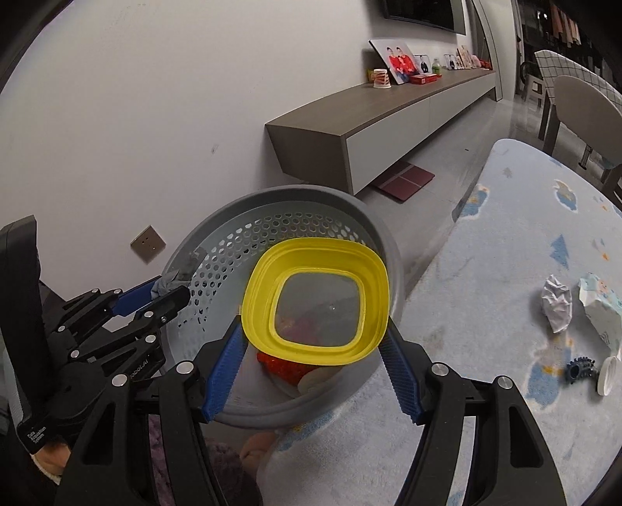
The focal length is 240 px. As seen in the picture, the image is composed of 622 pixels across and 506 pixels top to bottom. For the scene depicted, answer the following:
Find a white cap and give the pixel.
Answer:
(606, 375)

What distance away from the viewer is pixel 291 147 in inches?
26.28

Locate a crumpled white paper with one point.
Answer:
[558,307]

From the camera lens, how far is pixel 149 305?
13.6 cm

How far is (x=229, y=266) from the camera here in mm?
334

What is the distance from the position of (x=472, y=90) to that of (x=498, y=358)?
1.728m

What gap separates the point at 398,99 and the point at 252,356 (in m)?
0.858

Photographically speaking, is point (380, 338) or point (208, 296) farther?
point (208, 296)

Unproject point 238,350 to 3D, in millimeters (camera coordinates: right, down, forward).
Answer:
(-34, 39, 100)

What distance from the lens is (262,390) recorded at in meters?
0.358

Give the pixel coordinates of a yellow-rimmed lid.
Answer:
(317,299)

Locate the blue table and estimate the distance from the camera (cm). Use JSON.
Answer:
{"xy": [505, 241], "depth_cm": 19.3}

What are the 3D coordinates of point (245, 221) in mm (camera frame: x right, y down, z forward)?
(-89, -60, 310)

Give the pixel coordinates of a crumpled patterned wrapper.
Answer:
(600, 311)

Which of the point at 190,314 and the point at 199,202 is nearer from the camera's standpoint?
the point at 190,314

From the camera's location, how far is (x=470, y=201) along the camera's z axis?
0.235 m

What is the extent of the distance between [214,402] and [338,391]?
95 millimetres

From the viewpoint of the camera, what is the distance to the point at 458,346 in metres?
0.154

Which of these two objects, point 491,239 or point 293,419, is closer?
point 293,419

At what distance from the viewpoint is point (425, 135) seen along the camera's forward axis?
793 millimetres

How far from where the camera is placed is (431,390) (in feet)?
0.221

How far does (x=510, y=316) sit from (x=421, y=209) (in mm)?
767
